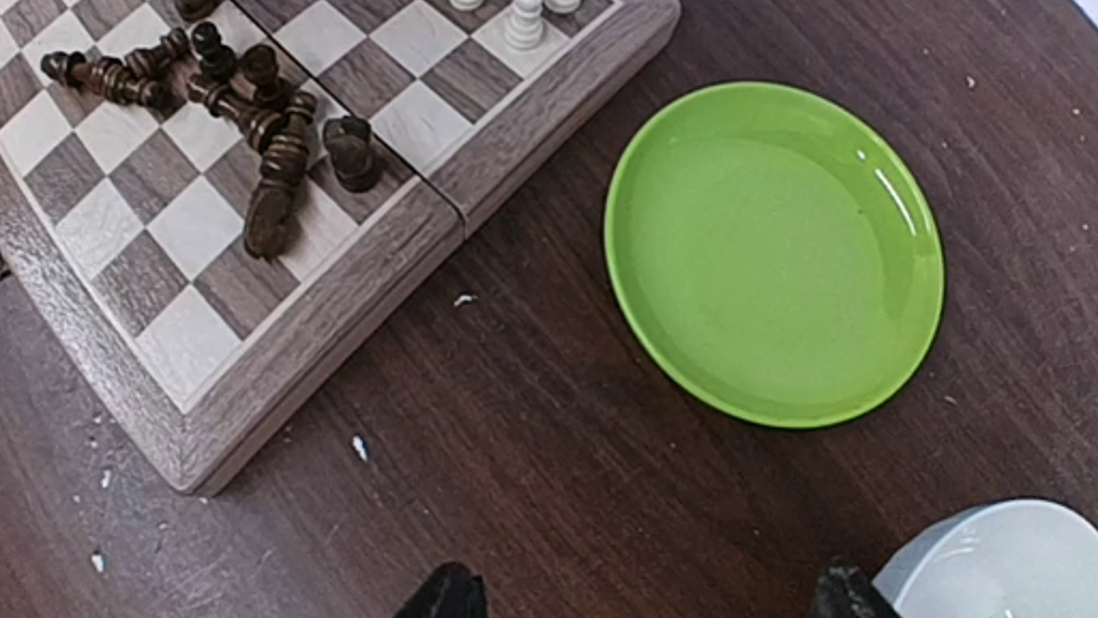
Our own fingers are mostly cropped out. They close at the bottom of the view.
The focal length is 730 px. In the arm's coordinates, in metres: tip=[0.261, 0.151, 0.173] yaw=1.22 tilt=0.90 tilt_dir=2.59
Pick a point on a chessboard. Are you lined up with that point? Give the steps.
Chessboard: pixel (202, 342)
Spot straight below the gripper: (536, 563)
Error right in the image ~ -0.121 m
Error up in the image ~ 0.064 m
Image right, in the arm's axes = (cos(yaw), sin(yaw)) = (cos(1.22), sin(1.22)) = (0.344, 0.939)
Image up, in the arm's axes = (-sin(yaw), cos(yaw)) = (-0.939, 0.344)
Move = error right * image right + error up * image up = -0.121 * (0.344, 0.939) + 0.064 * (-0.939, 0.344) = (-0.102, -0.092) m
New position = tip + move = (0.261, 0.151) + (-0.102, -0.092) = (0.159, 0.059) m
Length of the move = sqrt((-0.102)**2 + (-0.092)**2) = 0.137 m
Lined up (within 0.02 m)? 0.137 >= 0.02, so no
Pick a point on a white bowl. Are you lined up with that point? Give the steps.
White bowl: pixel (1013, 586)
Spot straight below the gripper: (536, 563)
Error right in the image ~ 0.175 m
Error up in the image ~ -0.023 m
Image right, in the arm's axes = (cos(yaw), sin(yaw)) = (cos(1.22), sin(1.22)) = (0.344, 0.939)
Image up, in the arm's axes = (-sin(yaw), cos(yaw)) = (-0.939, 0.344)
Move = error right * image right + error up * image up = 0.175 * (0.344, 0.939) + (-0.023) * (-0.939, 0.344) = (0.082, 0.156) m
New position = tip + move = (0.261, 0.151) + (0.082, 0.156) = (0.343, 0.307) m
Length of the move = sqrt(0.082**2 + 0.156**2) = 0.176 m
Lined up (within 0.02 m)? 0.176 >= 0.02, so no
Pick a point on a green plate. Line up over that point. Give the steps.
Green plate: pixel (775, 254)
Spot straight below the gripper: (536, 563)
Error right in the image ~ 0.095 m
Error up in the image ~ 0.123 m
Image right, in the arm's axes = (cos(yaw), sin(yaw)) = (cos(1.22), sin(1.22)) = (0.344, 0.939)
Image up, in the arm's axes = (-sin(yaw), cos(yaw)) = (-0.939, 0.344)
Move = error right * image right + error up * image up = 0.095 * (0.344, 0.939) + 0.123 * (-0.939, 0.344) = (-0.083, 0.132) m
New position = tip + move = (0.261, 0.151) + (-0.083, 0.132) = (0.178, 0.283) m
Length of the move = sqrt((-0.083)**2 + 0.132**2) = 0.156 m
Lined up before the move (within 0.02 m)? 0.156 >= 0.02, so no
